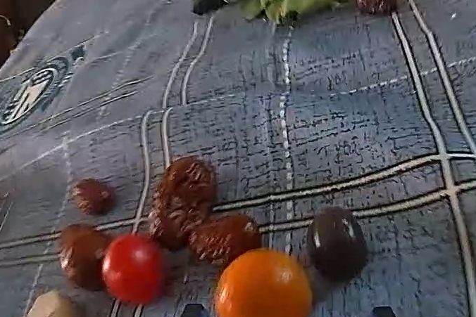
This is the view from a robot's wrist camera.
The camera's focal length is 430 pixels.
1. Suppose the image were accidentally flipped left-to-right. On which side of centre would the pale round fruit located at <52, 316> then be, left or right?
right
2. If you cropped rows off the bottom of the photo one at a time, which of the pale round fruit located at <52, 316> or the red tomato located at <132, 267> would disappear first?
the pale round fruit
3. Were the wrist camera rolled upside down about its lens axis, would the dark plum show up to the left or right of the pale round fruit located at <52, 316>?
left
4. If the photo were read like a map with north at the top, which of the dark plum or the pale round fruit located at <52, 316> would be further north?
the dark plum
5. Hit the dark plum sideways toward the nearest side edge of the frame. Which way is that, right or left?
right
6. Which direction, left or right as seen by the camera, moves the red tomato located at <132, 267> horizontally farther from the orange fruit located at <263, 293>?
left
